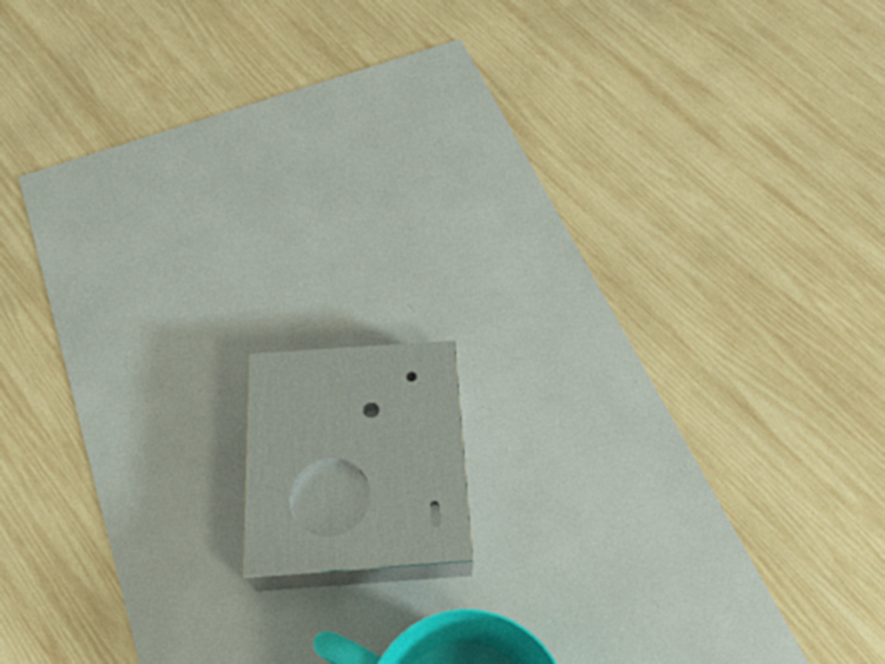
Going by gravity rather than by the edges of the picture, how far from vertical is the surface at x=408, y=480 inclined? Roughly 90°.
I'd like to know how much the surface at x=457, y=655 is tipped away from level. Roughly 0°.
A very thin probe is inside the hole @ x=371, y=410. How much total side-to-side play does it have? Roughly 0.8 cm.
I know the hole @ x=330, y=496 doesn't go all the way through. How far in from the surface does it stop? Roughly 0.7 cm.
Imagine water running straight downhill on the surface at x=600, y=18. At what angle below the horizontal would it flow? Roughly 0°.
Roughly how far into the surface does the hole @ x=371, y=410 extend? Roughly 1.0 cm.
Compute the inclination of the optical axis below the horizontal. Roughly 64°.
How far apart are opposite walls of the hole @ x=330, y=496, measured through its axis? Roughly 3.7 cm.
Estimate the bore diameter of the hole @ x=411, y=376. Roughly 0.5 cm.
